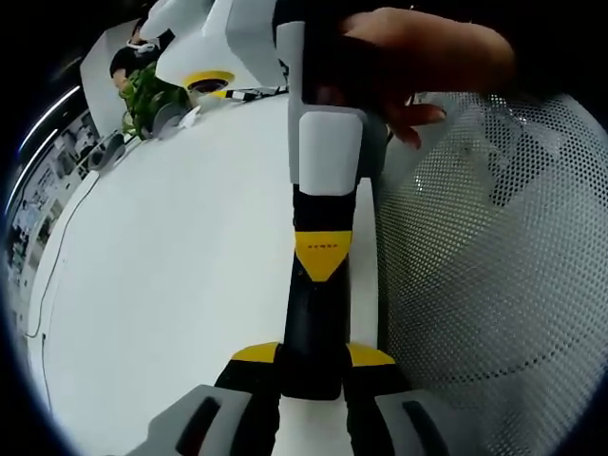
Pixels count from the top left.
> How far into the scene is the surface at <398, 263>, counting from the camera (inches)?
5.8 in
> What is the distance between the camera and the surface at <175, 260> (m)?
0.158 m
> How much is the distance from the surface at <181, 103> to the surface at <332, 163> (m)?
0.605 m
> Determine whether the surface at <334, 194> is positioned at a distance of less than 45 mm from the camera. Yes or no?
No
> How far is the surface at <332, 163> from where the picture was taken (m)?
0.064 m
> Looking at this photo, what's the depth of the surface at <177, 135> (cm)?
35.0 cm
